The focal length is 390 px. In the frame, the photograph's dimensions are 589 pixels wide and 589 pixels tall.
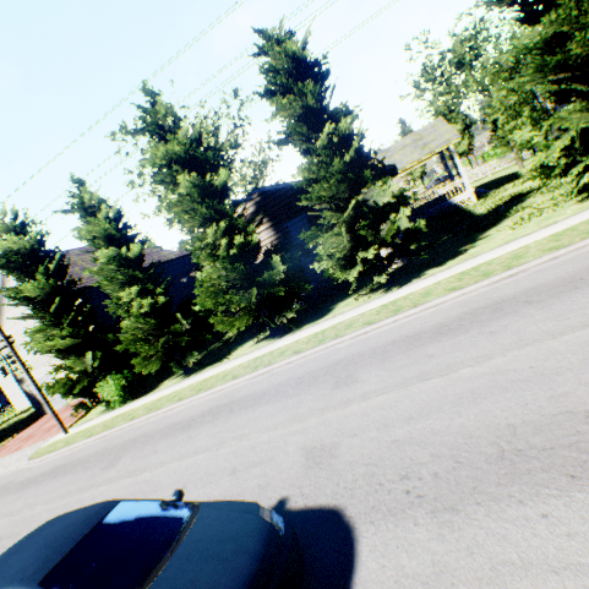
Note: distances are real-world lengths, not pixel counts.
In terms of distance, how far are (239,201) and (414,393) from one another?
1348cm

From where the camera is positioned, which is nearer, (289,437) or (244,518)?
(244,518)

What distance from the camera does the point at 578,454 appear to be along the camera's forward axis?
412cm

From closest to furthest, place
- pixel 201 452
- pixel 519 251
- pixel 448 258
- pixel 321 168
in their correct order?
1. pixel 201 452
2. pixel 519 251
3. pixel 321 168
4. pixel 448 258

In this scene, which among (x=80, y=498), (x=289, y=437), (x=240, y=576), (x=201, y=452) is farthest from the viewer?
(x=80, y=498)

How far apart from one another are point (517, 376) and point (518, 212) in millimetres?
14189

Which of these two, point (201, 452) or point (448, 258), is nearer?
point (201, 452)

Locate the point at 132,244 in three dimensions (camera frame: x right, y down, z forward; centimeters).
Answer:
(-788, -243, 1917)

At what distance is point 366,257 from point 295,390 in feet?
22.1

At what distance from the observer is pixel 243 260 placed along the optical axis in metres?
17.2

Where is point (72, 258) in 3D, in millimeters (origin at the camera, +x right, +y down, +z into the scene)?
(-18074, -2872, 31991)

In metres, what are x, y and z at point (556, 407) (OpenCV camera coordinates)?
(3.33, 1.44, 4.95)

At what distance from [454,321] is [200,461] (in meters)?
6.78

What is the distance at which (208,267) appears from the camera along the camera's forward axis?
59.9 feet

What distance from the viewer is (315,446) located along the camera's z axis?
6.97m

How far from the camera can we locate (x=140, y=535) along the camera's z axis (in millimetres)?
4283

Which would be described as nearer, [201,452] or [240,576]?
[240,576]

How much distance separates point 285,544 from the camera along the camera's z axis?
4039 mm

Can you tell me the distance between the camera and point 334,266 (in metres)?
15.8

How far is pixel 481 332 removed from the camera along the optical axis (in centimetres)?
804

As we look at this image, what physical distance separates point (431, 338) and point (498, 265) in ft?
13.4

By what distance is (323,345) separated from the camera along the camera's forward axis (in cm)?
1242

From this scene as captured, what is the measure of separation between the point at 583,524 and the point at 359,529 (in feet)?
7.47
